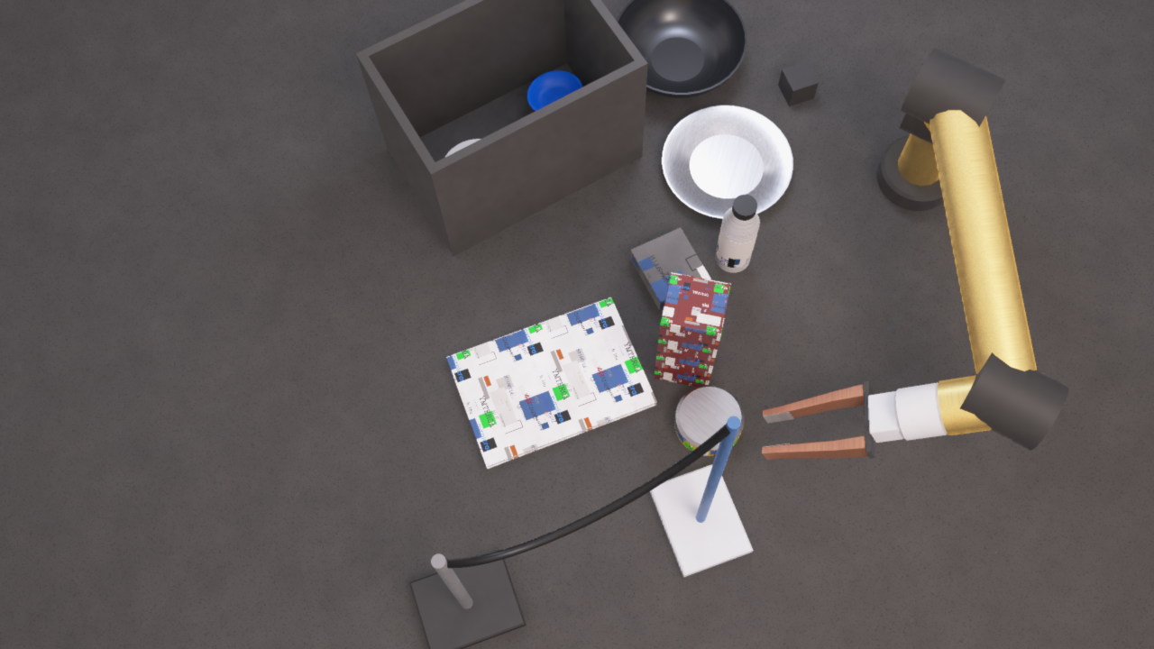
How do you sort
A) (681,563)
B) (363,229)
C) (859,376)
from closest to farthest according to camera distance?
1. (681,563)
2. (859,376)
3. (363,229)

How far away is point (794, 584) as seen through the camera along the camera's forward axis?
4.495 feet

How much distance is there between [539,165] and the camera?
4.809 feet

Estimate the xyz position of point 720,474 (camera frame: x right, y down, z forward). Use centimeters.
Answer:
(14.9, 15.5, 118.4)

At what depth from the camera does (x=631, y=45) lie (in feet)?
4.623

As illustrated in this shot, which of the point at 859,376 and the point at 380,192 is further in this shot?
the point at 380,192

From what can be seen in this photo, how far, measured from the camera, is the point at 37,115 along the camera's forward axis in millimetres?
1648

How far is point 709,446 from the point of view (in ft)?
3.523

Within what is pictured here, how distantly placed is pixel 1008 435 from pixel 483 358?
64.0 cm

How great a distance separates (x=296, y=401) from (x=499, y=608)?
37.9 cm

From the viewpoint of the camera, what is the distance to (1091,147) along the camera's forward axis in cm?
159.3

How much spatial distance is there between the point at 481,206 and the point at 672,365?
12.59 inches

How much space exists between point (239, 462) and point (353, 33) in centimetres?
66.1

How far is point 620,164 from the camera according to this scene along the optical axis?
62.43 inches

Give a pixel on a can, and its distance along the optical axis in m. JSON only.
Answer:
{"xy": [705, 415], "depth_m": 1.417}

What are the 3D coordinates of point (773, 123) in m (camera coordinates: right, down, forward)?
(0.279, -0.285, 1.618)

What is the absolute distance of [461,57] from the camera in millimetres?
1513

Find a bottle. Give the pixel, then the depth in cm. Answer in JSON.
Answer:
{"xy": [737, 234], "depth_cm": 143.3}

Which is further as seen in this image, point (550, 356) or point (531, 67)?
point (531, 67)
